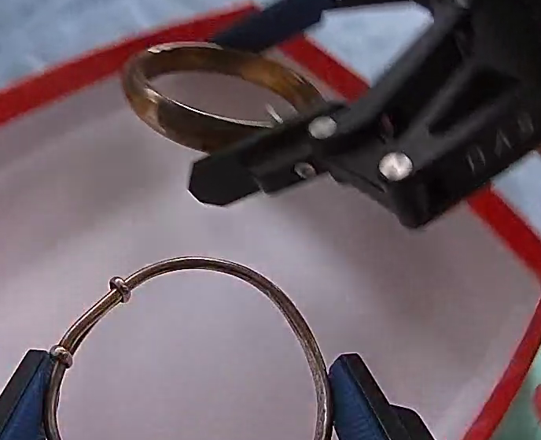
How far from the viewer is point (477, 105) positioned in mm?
117

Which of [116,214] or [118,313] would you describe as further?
[116,214]

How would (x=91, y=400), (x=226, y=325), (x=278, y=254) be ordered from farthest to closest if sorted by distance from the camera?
(x=278, y=254) → (x=226, y=325) → (x=91, y=400)

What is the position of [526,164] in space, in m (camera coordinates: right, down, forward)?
(0.162, -0.035, 0.273)

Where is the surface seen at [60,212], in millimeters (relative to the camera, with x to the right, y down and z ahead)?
(-80, -3, 173)

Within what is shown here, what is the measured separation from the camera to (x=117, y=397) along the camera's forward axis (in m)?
0.142

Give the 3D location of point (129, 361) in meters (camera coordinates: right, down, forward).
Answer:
(-0.046, 0.047, 0.150)

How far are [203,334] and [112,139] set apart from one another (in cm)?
9.3

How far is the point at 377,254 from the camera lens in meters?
0.203

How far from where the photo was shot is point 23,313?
0.147 metres

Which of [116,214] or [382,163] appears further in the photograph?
[116,214]

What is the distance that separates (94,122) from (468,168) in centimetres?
15.7

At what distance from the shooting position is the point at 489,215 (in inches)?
8.03

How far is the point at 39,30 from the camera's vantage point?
23.8 cm

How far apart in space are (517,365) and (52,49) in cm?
27.4

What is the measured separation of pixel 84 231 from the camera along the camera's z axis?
0.173 metres

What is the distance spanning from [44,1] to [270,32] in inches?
6.66

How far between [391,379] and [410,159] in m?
0.097

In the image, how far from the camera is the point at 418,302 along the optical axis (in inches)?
7.71

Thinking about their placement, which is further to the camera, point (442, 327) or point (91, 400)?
point (442, 327)

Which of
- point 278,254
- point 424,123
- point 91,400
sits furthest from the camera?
point 278,254

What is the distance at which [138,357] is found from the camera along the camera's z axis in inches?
5.97

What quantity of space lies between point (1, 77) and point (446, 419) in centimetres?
25.7
